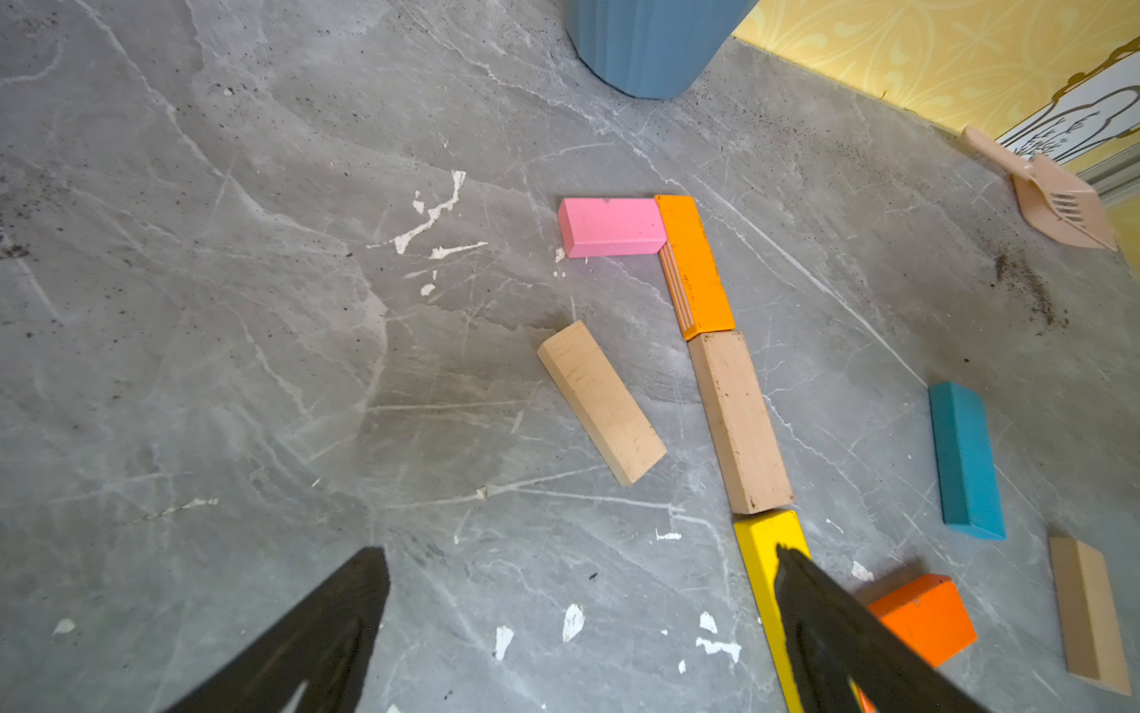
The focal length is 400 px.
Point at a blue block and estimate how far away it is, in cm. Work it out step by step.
Location: (968, 479)
Endpoints: (937, 467), (992, 458)
Span in pixels = √((992 - 937)² + (467 - 458)²) = 56 px
True span ≈ 3.7 cm
Depth = focal length · true span / span in pixels = 400 · 3.7 / 56 = 26.4 cm
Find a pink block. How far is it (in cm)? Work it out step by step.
Location: (607, 226)
Endpoints: (560, 227), (664, 227)
Span in pixels = 664 - 560 = 104 px
True span ≈ 6.3 cm
Depth = focal length · true span / span in pixels = 400 · 6.3 / 104 = 24.2 cm
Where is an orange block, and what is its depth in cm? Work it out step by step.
Location: (702, 308)
Endpoints: (668, 195), (709, 331)
Span in pixels = √((709 - 668)² + (331 - 195)²) = 142 px
True span ≈ 8.5 cm
Depth = focal length · true span / span in pixels = 400 · 8.5 / 142 = 23.9 cm
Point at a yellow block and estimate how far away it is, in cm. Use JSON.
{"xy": [769, 530], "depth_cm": 19.4}
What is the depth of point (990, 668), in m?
0.223
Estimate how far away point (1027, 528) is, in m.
0.267
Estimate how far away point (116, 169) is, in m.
0.173
